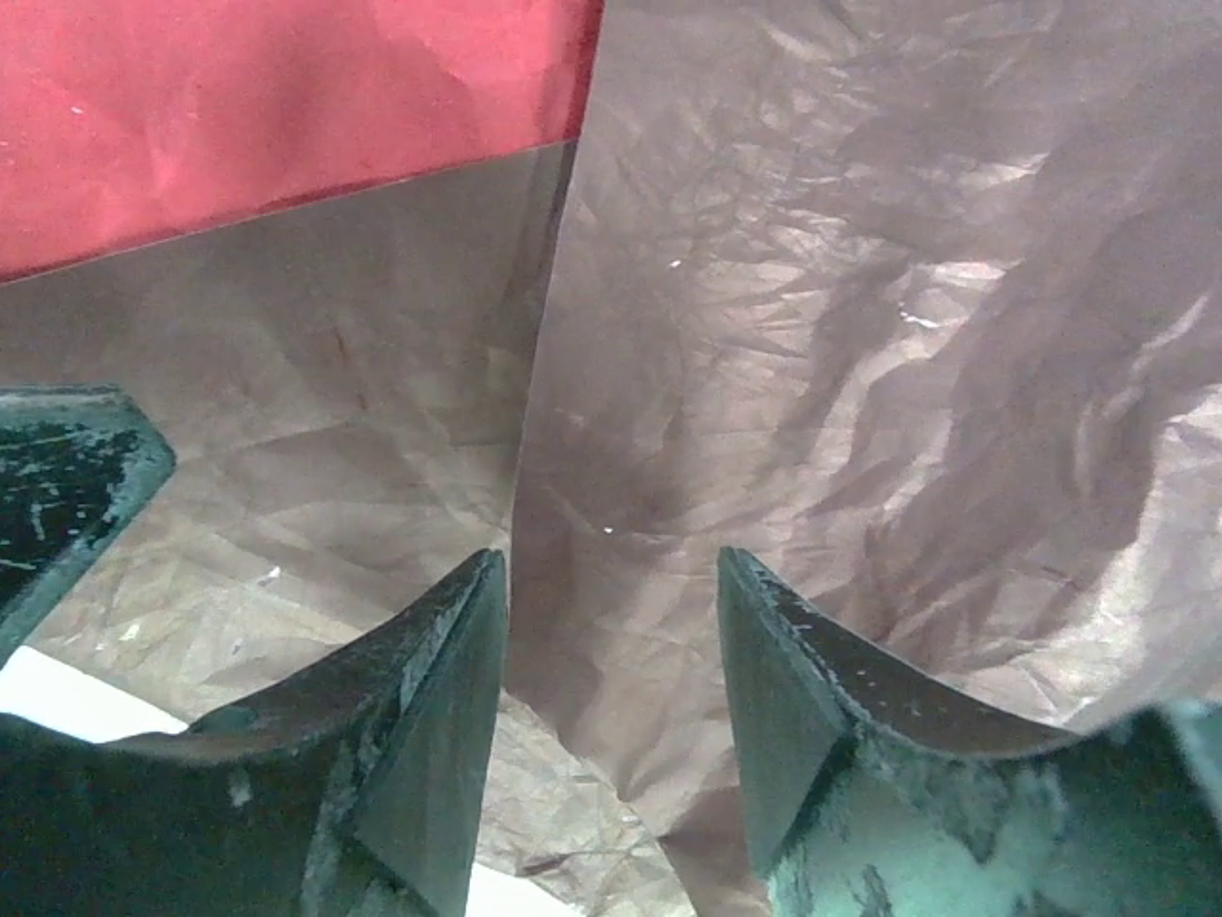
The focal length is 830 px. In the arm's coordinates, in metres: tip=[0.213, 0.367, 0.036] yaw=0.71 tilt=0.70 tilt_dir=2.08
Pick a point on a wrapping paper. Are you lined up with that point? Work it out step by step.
Wrapping paper: at (31, 134)
Where the gripper would land if it went straight down: (595, 536)
Offset right in the picture ~ -0.098 m
Offset up in the picture ~ 0.078 m
Picture right, in the arm's axes = (cos(yaw), sin(yaw)) = (cos(0.71), sin(0.71)) = (0.758, 0.652)
Picture up, in the arm's axes = (-sin(yaw), cos(yaw)) = (-0.652, 0.758)
Move = offset right * picture right + offset up * picture up = -0.098 * (0.758, 0.652) + 0.078 * (-0.652, 0.758) = (-0.125, -0.005) m
New position = tip + move = (0.213, 0.367) + (-0.125, -0.005) = (0.088, 0.362) m
Length of the move = sqrt((-0.125)**2 + (-0.005)**2) = 0.125 m
Lined up (within 0.02 m)? 0.125 >= 0.02, so no
